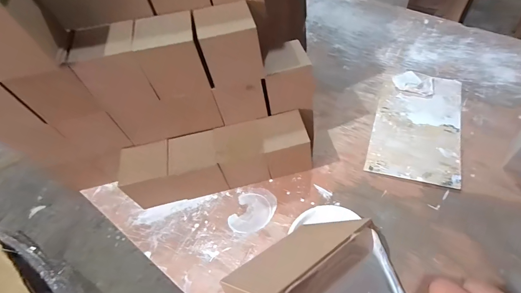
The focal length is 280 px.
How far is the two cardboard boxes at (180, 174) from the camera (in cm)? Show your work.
Edge pixels: (118, 184), (217, 162)
True size ≈ 24.7 cm
Apparent size = √((217 − 118)² + (184 − 162)²) = 101 px
Depth = focal length × true size ÷ apparent size = 280 × 24.7 ÷ 101 = 68.5 cm
